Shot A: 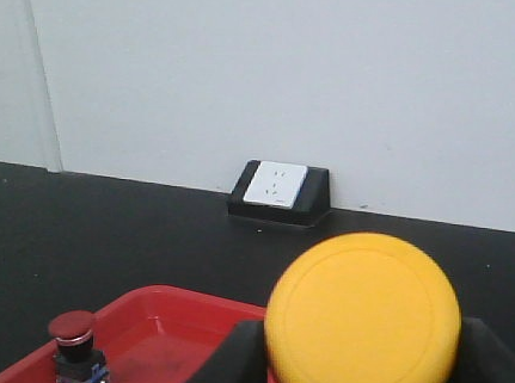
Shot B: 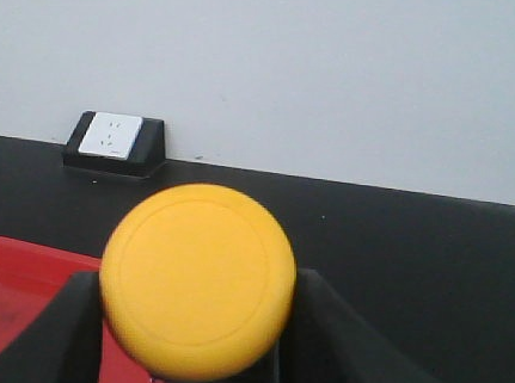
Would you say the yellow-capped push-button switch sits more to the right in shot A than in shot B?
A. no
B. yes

B

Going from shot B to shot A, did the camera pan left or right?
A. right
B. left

B

